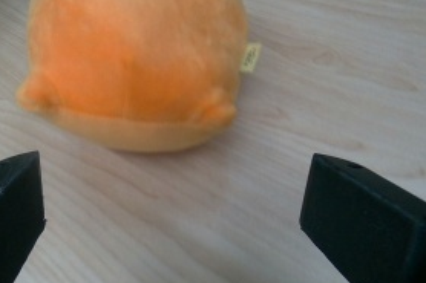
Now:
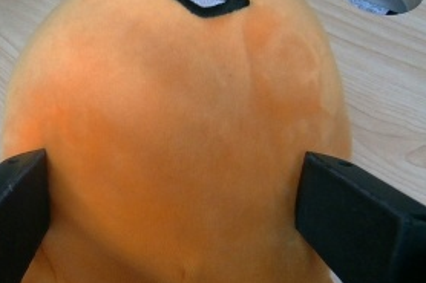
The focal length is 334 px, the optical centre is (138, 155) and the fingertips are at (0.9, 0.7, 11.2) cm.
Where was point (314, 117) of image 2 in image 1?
out of view
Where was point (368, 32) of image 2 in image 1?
out of view
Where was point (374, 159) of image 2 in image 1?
[290, 63]
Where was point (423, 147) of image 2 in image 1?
[326, 53]
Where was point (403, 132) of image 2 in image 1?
[312, 45]
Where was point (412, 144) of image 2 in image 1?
[318, 52]
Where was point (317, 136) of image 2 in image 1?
[212, 8]
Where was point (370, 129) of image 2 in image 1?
[288, 45]
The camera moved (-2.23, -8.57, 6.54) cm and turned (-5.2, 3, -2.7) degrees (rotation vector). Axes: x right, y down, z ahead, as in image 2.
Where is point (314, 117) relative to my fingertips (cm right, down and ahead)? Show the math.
Match in image 1: out of view, so can't triangulate
Depth ≈ 9.8 cm
Right of the camera = (x - centre x) * depth / focal length = (314 - 138) * 9.8 / 334 = 5.2 cm
Down from the camera = (y - centre y) * depth / focal length = (117 - 155) * 9.8 / 334 = -1.1 cm
Offset = (right, down, depth) - fingertips = (5.2, -1.1, 9.8) - (0.9, 0.7, 11.2) = (4.3, -1.8, -1.4) cm
Between the fingers? no
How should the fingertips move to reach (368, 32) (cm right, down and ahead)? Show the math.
Match in image 1: out of view, so can't triangulate
Depth ≈ 20.7 cm
Right of the camera ≈ 14.4 cm
Down from the camera ≈ -7.7 cm
Offset = (right, down, depth) - fingertips = (14.4, -7.7, 20.7) - (0.9, 0.7, 11.2) = (13.5, -8.4, 9.5) cm
Between the fingers? no
